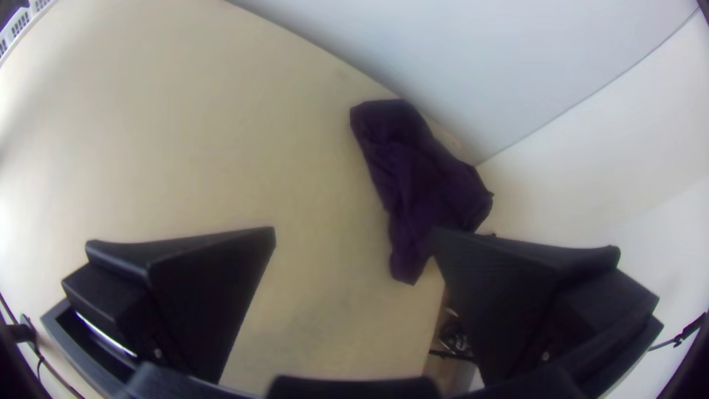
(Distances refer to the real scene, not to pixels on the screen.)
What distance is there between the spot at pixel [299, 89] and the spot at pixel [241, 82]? 9.8 centimeters.
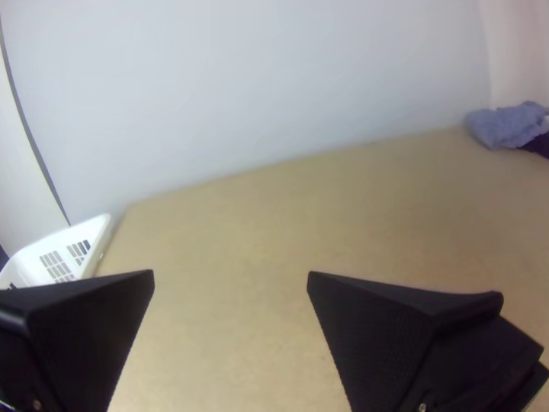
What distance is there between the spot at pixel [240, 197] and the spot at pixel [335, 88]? 47.2 centimeters.
